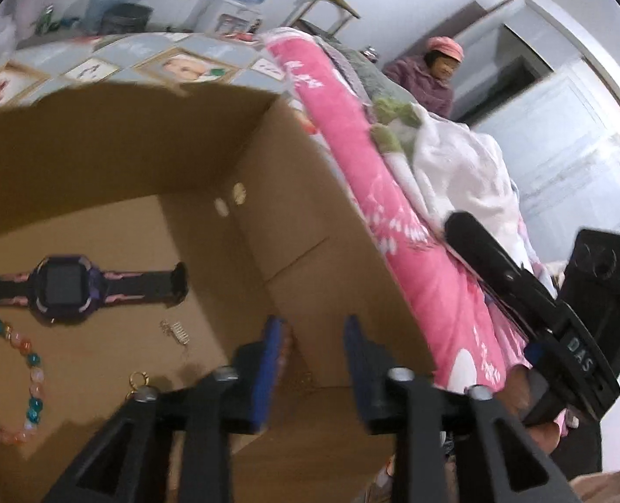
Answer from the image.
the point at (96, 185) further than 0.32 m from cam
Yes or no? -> no
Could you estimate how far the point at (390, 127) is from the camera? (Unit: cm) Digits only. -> 49.0
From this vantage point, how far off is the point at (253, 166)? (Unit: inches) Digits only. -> 7.9
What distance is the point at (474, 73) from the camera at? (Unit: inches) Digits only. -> 87.7
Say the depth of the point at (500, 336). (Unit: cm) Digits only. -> 51.8
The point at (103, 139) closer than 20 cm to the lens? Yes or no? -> yes
